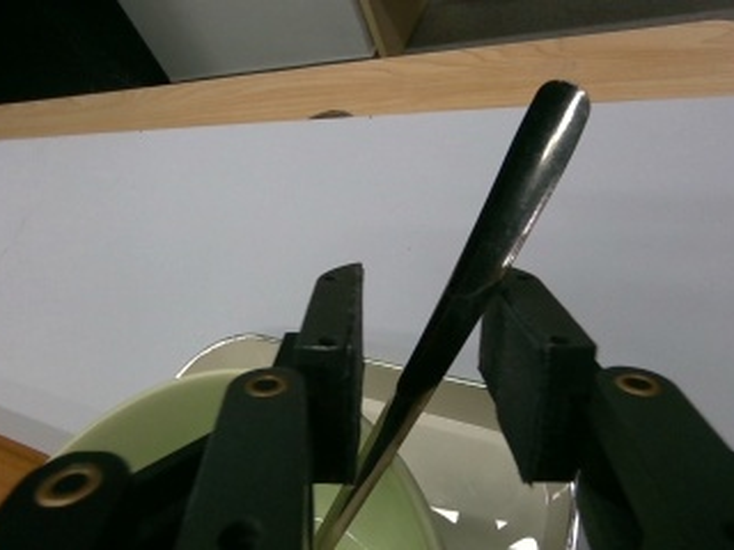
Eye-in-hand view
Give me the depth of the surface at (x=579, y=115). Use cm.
6.0
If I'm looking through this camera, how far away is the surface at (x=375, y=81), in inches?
13.8
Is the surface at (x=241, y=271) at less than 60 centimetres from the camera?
yes
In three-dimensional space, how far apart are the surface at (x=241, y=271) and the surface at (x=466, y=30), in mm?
1478
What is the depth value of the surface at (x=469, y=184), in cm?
23.1
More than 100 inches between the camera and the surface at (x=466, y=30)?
no
